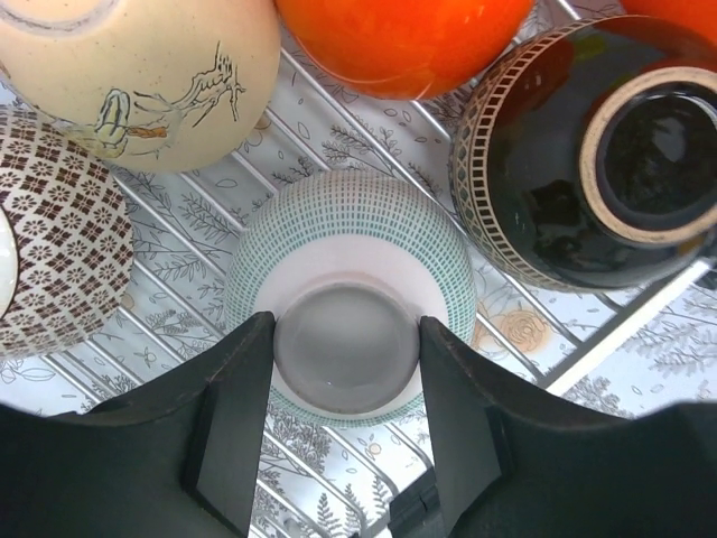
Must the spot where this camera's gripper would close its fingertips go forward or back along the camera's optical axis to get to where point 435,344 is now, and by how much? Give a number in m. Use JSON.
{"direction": "back", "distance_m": 0.033}

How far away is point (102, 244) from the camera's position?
0.608ft

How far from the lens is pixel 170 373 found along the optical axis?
0.094 meters

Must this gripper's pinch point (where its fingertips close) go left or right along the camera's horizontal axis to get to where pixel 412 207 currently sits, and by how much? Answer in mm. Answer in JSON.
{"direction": "right", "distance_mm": 24}

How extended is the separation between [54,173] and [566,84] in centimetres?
19.1

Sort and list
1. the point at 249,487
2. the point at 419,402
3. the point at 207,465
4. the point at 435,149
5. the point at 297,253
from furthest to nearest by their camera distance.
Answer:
the point at 435,149 → the point at 419,402 → the point at 297,253 → the point at 249,487 → the point at 207,465

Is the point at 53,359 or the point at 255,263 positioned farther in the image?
the point at 53,359

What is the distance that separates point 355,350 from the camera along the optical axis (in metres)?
0.140

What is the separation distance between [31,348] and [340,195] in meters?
0.147

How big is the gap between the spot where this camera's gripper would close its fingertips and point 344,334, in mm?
10

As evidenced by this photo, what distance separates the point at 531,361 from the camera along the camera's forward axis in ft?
0.853

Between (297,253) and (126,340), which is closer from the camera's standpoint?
(297,253)

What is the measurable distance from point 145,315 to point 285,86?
0.152 m

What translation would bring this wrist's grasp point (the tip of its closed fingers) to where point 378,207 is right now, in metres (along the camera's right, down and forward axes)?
(0.011, -0.041, 0.004)

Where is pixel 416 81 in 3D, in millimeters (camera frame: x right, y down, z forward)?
(26, -75, 170)

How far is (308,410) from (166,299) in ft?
0.438

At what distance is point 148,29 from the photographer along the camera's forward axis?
0.131m

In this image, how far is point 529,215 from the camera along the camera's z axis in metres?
0.154

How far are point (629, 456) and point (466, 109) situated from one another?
0.538 ft

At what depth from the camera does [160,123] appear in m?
0.156

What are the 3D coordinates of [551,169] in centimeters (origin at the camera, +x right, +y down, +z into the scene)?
(6.6, -3.4, 14.2)

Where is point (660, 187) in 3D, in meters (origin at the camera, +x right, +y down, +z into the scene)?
(0.097, -0.027, 0.136)

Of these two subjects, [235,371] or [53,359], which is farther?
[53,359]

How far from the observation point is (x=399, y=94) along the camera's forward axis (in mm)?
182

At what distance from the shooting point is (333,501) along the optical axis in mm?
282

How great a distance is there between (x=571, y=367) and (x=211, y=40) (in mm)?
190

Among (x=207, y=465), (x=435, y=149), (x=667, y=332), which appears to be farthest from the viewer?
(x=667, y=332)
